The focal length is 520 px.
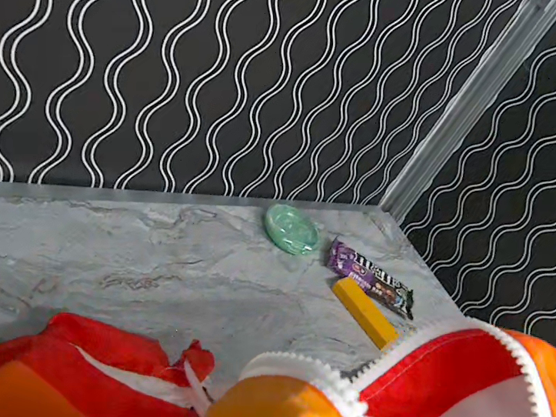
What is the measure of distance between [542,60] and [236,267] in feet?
1.686

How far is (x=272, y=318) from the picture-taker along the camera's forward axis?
1.731 ft

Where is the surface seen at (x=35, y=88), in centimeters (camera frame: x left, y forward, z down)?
(20.1, 48.8, -9.2)

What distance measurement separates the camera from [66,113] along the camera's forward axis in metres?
0.514

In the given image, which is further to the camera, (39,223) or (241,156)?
(241,156)

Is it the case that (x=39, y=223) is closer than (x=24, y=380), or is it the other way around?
(x=24, y=380)

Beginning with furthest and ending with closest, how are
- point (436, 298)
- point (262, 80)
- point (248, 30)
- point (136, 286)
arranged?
point (436, 298)
point (262, 80)
point (248, 30)
point (136, 286)

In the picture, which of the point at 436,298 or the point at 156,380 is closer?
the point at 156,380

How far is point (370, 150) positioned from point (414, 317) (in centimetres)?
24.7

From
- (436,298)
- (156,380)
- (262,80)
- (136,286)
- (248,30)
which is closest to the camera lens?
(156,380)

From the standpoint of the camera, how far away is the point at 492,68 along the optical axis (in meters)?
0.753

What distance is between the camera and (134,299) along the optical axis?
46.4 centimetres

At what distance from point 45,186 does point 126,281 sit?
0.134m

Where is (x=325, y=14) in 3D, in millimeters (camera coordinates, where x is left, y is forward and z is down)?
(-56, 579, -192)

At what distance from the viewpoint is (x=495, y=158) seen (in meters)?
0.763

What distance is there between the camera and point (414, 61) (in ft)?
2.267

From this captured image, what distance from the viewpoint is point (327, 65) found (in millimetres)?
628

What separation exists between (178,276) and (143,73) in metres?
0.181

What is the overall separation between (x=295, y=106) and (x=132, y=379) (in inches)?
15.22

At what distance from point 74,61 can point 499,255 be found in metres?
0.598

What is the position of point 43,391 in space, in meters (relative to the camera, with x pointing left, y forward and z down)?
(0.130, 0.303, 0.098)

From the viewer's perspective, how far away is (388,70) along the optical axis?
2.236 ft

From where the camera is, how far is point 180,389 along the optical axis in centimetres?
36.3
